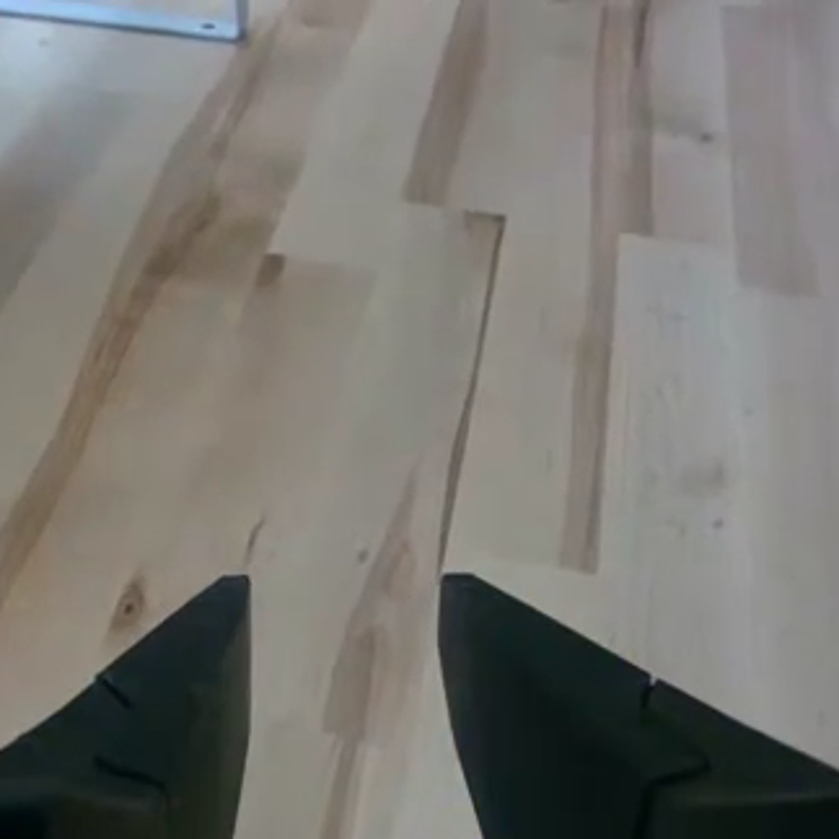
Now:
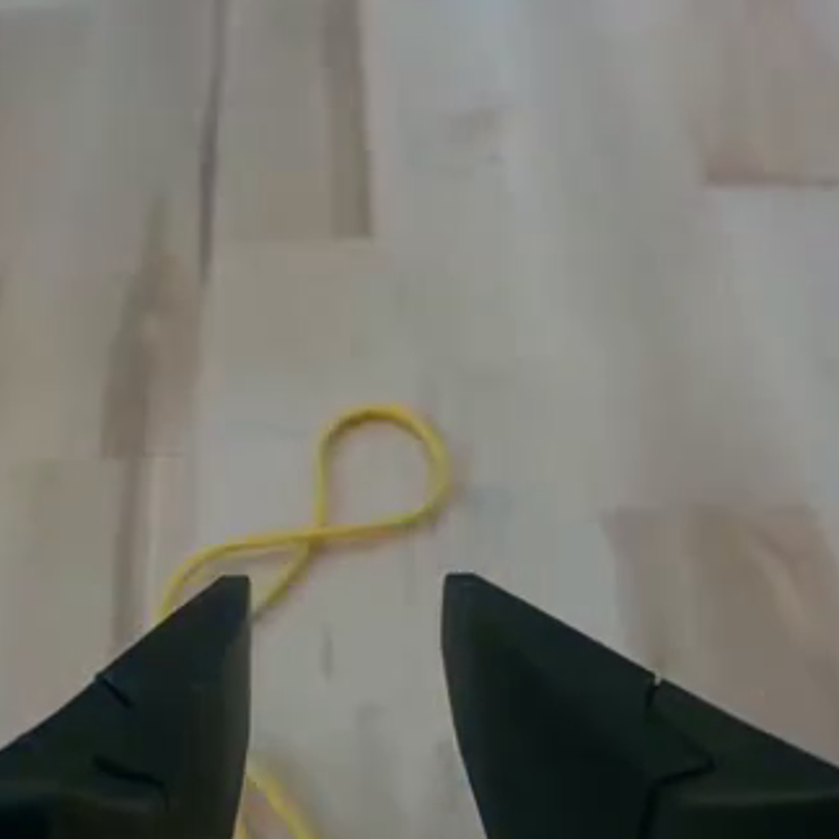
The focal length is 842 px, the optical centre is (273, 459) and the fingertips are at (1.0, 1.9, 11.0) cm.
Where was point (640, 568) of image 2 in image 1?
out of view
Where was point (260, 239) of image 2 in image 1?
[491, 550]
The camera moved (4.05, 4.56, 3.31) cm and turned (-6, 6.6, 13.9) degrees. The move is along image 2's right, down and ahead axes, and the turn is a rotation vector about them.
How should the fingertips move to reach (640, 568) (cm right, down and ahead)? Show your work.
Same point in image 1: out of view, so can't triangulate
Depth by eye ~ 16.9 cm
Right of the camera = (x - centre x) * depth / focal length = (640 - 273) * 16.9 / 842 = 7.4 cm
Down from the camera = (y - centre y) * depth / focal length = (568 - 459) * 16.9 / 842 = 2.2 cm
From the fingertips = (right, down, depth) - fingertips = (7.4, 2.2, 16.9) - (1.0, 1.9, 11.0) = (6.4, 0.3, 5.9) cm
If I closed now, would that point be between the fingertips? no
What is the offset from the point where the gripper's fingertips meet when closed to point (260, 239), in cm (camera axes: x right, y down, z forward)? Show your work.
Same point in image 1: (491, 550)
Lens distortion: small
With the camera's turn undone = (491, 550) rotated by (6, -6.6, -13.9) degrees = (395, 419)
Shift in y = 419 - 239 = 180 px
Pixels from centre = 419 - 459 = -40 px
Depth = (focal length * move down - pixels from centre * move ahead) / shift = (842 * 4.56 - (-40) * 3.31) / 180 = (3839.52 - (-132.4)) / 180 = 3971.92 / 180 = 22.1 cm
Right of the camera = (x - centre x) * depth / focal length = (260 - 273) * 22.1 / 842 = -0.3 cm
Down from the camera = (y - centre y) * depth / focal length = (239 - 459) * 22.1 / 842 = -5.8 cm
From the fingertips = (right, down, depth) - fingertips = (-0.3, -5.8, 22.1) - (1.0, 1.9, 11.0) = (-1.3, -7.7, 11.1) cm
If I closed now, would that point be between the fingertips? no
